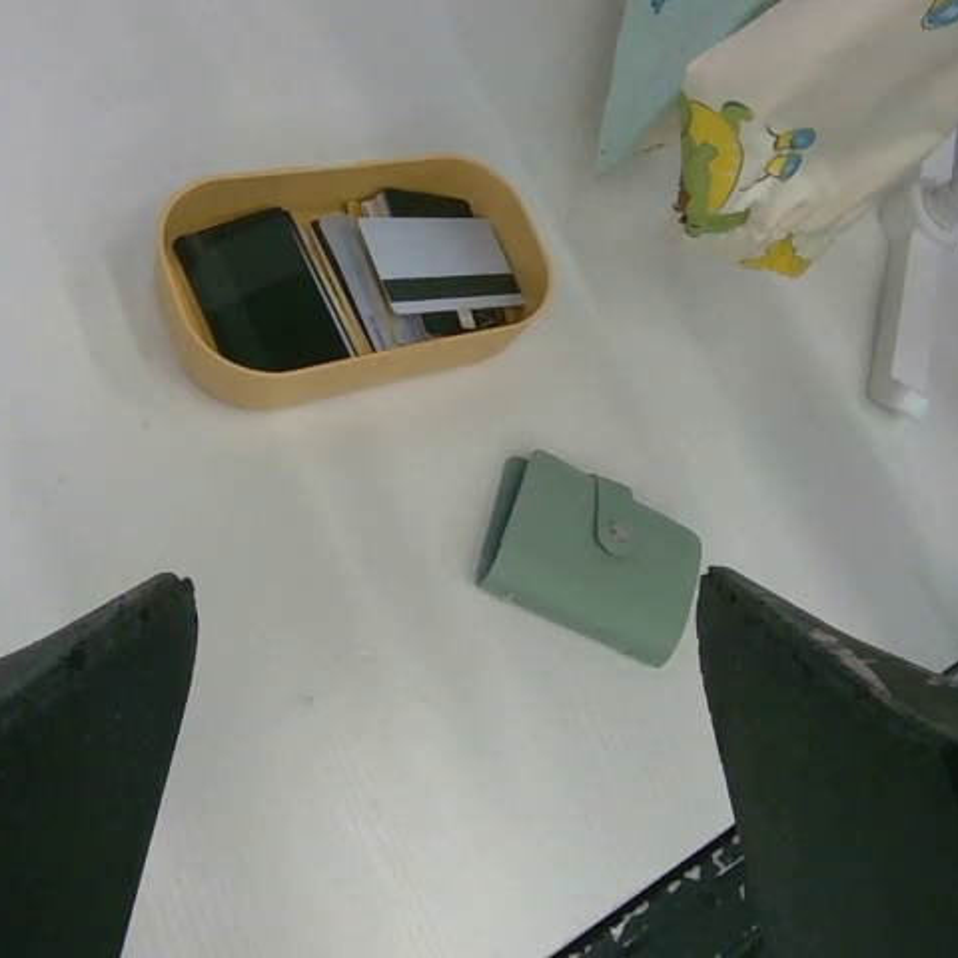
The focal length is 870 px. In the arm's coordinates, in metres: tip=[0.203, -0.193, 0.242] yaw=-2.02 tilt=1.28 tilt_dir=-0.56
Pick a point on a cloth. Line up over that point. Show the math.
Cloth: pixel (825, 98)
Spot straight below the gripper: (245, 726)
Error right in the image ≈ 0.167 m
Error up in the image ≈ 0.211 m
Image right, in the arm's axes = (cos(yaw), sin(yaw)) = (cos(-2.02), sin(-2.02)) = (-0.434, -0.901)
Image up, in the arm's axes = (-sin(yaw), cos(yaw)) = (0.901, -0.434)
Move = error right × image right + error up × image up = 0.167 × (-0.434, -0.901) + 0.211 × (0.901, -0.434) = (0.118, -0.242) m
Goal = tip + move = (0.203, -0.193) + (0.118, -0.242) = (0.321, -0.435) m
Length of the move = √(0.118² + (-0.242)²) = 0.269 m
Lined up before the move (within 0.02 m)? 0.269 ≥ 0.02, so no
